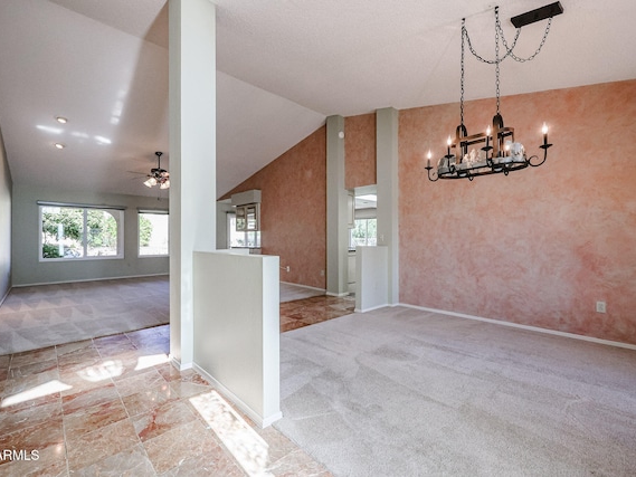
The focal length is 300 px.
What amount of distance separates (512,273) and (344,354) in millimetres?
2597

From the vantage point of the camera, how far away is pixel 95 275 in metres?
7.72

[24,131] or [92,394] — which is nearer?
[92,394]

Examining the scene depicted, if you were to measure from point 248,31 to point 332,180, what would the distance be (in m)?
3.03

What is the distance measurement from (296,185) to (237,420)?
5.41m

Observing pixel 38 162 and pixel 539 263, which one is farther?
pixel 38 162

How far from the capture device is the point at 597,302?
11.1 feet

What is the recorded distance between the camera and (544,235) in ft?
12.1

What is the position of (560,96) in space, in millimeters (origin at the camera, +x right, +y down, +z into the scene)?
(2900, -1699, 3566)

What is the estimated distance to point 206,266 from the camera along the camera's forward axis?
2.41m

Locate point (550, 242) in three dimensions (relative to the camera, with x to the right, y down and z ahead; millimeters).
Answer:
(2839, 54, 3643)

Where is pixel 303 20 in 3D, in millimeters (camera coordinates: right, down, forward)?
(-144, -2137, 2907)

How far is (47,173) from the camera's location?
632 cm

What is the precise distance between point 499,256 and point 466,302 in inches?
31.5

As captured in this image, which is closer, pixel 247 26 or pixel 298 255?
pixel 247 26

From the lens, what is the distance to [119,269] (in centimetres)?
805

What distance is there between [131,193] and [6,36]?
5.39 m

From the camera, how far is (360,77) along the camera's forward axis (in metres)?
4.01

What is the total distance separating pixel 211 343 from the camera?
92.2 inches

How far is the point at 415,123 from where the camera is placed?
4.80m

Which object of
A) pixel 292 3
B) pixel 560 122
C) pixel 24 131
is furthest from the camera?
pixel 24 131

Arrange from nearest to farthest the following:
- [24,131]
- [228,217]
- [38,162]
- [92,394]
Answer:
1. [92,394]
2. [24,131]
3. [38,162]
4. [228,217]

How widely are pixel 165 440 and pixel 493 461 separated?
1769mm
